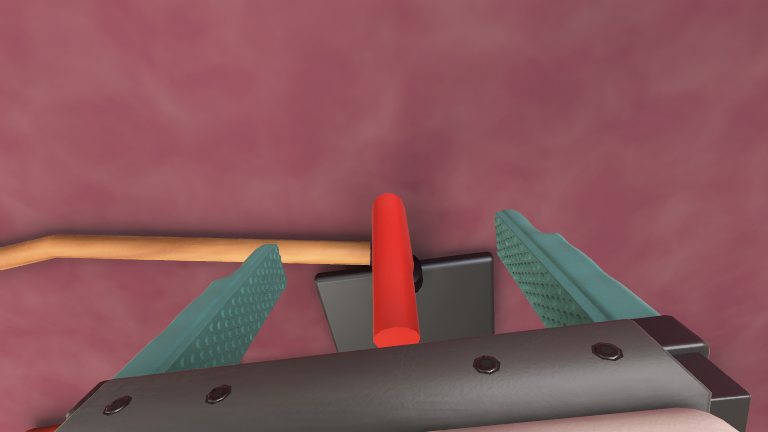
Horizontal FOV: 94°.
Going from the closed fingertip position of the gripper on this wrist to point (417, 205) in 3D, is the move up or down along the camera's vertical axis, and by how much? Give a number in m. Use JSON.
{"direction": "up", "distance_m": 0.024}

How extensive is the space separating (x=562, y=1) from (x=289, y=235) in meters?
0.210

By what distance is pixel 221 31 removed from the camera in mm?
188

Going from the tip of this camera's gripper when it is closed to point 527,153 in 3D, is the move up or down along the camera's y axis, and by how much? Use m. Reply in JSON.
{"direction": "up", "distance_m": 0.056}

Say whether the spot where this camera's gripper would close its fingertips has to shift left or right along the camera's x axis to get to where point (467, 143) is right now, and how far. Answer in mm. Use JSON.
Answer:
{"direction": "right", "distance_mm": 49}

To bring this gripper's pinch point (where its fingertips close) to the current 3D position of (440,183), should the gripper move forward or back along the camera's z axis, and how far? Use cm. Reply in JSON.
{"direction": "forward", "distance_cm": 4.6}

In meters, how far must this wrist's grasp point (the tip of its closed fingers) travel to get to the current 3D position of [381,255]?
0.025

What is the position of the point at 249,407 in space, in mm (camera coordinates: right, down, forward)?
(-24, 34, 64)

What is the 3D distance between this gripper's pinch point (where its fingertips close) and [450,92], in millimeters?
96

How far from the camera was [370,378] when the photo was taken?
66mm

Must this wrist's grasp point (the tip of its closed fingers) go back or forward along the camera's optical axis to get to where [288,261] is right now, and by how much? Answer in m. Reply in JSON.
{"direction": "forward", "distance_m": 0.058}

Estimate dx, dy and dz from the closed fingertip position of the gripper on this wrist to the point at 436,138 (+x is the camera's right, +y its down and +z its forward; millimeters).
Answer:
(30, -64, 32)

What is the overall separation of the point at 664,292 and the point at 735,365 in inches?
5.06

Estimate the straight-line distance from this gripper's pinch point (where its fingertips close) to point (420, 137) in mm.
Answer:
74

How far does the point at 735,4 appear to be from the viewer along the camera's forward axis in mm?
182

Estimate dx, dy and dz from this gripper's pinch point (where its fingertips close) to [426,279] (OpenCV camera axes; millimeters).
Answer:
(29, 28, 71)

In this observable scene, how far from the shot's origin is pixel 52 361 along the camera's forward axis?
316mm

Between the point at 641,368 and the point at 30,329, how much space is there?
415mm

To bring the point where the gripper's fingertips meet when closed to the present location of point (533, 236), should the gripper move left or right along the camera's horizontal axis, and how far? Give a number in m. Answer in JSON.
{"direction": "right", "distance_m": 0.056}

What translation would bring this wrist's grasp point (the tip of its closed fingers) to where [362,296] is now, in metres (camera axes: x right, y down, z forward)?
(-0.017, 0.042, 0.079)
